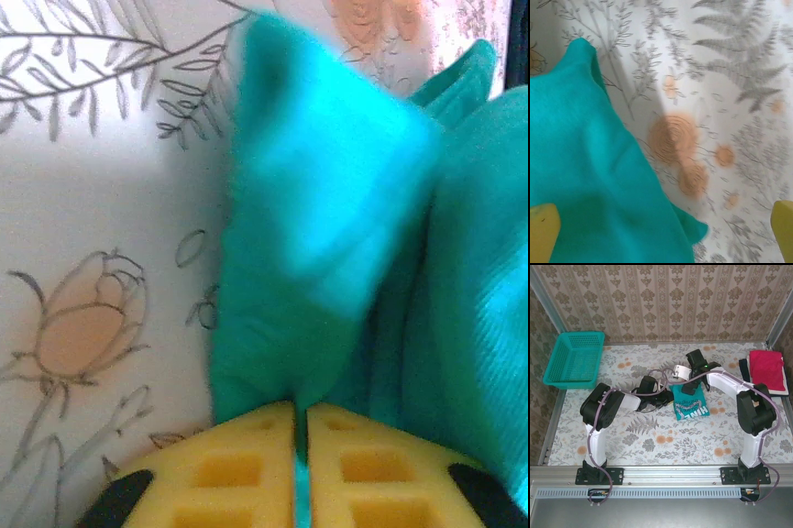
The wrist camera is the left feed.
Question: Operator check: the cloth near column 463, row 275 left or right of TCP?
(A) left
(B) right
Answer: (B)

